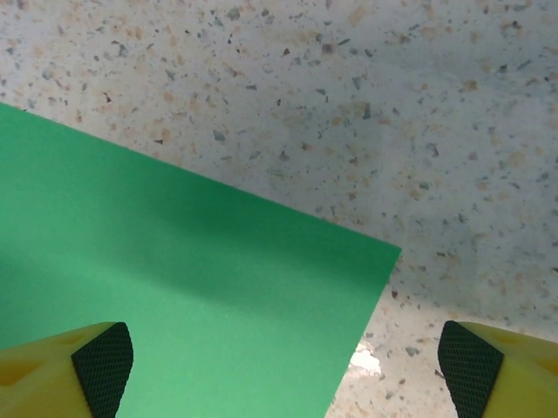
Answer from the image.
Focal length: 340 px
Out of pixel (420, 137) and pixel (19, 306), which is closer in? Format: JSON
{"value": "pixel (420, 137)"}
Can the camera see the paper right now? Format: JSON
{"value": true}
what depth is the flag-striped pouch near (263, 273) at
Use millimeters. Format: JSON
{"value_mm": null}
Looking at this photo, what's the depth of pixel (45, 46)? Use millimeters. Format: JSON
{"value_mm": 108}
